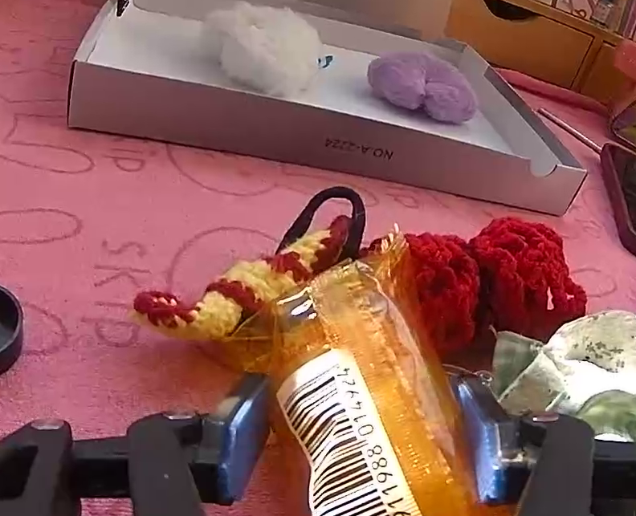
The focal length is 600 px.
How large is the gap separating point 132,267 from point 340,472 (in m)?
0.131

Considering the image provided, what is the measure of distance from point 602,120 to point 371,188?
0.420 metres

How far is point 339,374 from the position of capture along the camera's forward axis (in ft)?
0.431

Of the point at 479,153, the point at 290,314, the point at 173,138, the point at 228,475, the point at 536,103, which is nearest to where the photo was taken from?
the point at 228,475

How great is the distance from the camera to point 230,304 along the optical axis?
165 millimetres

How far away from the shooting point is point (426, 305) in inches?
7.71

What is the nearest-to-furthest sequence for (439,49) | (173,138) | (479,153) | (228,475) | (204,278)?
(228,475) < (204,278) < (173,138) < (479,153) < (439,49)

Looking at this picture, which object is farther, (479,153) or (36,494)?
(479,153)

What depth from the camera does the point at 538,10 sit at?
577 mm

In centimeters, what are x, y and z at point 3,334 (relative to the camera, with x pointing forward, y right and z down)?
(16.9, -9.9, 2.4)

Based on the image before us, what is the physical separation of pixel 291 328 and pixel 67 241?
118 millimetres

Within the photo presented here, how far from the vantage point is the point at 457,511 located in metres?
0.110

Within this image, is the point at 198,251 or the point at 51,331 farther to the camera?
the point at 198,251

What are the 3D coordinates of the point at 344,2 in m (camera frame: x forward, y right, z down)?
(0.509, 0.021, -0.230)

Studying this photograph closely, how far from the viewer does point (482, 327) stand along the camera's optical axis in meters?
0.218

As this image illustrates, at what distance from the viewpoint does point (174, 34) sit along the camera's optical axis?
42.0 cm

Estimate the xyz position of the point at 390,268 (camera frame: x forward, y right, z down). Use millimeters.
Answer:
(157, 19, 3)

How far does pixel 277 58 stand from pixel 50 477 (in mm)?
321

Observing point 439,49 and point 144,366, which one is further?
point 439,49

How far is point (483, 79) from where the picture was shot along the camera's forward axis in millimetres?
480

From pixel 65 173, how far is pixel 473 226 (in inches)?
8.26

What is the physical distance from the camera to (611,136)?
0.569 metres

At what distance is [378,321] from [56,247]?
13.6 cm
